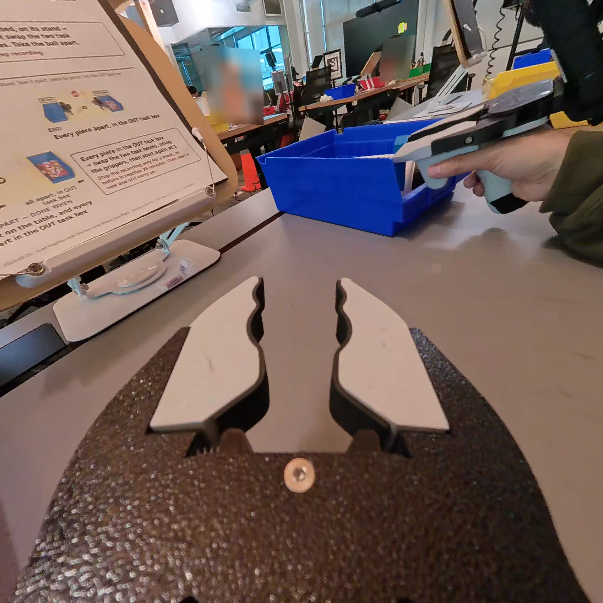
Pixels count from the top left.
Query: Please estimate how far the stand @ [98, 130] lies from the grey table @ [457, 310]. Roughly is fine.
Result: 405 millimeters
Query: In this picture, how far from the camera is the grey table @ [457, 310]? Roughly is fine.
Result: 230 millimeters
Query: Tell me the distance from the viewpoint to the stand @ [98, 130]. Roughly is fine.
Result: 267 millimeters
